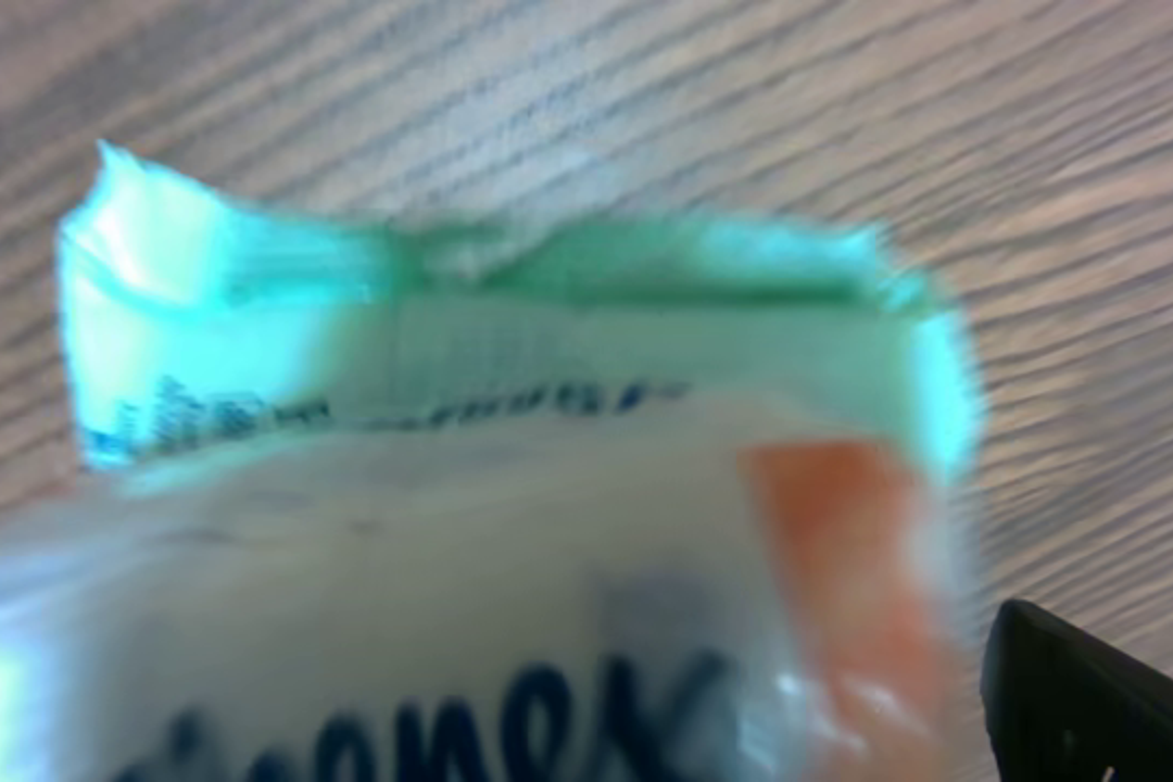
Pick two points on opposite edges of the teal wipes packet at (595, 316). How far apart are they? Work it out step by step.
Physical span: about 20.4 cm
Edges: (62, 305), (963, 324)
Apparent span = sqrt((963 - 62)^2 + (324 - 305)^2) = 901 px
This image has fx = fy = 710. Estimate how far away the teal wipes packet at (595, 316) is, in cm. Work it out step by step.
Distance = focal length * physical span / apparent span = 710 * 20.4 / 901 = 16.1 cm
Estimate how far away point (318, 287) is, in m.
0.156
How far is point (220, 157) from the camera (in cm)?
15.2
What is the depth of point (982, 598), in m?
0.174
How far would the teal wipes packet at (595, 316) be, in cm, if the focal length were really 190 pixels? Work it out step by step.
Distance = focal length * physical span / apparent span = 190 * 20.4 / 901 = 4.3 cm
